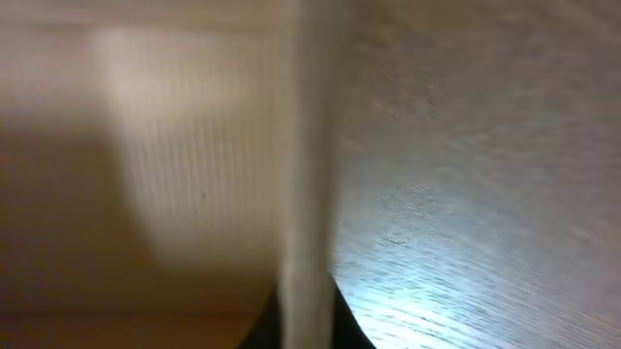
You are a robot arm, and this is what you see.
depth of the surface at (528, 219): 5.4 inches
proximity winner the surface at (194, 17) vs the surface at (45, 216): The surface at (194, 17)
the surface at (169, 149) depth: 4.9 inches
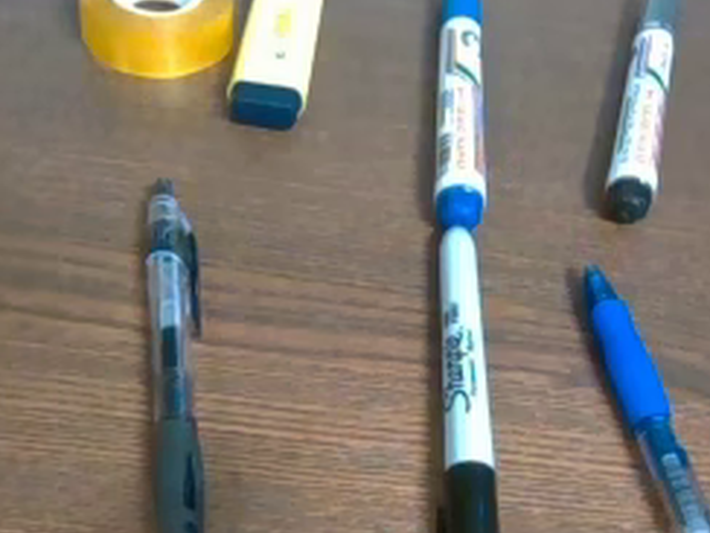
depth of the surface at (45, 173): 11.6 inches
proximity winner the surface at (693, 484) vs the surface at (71, 33): The surface at (693, 484)
the surface at (708, 228) depth: 12.7 inches
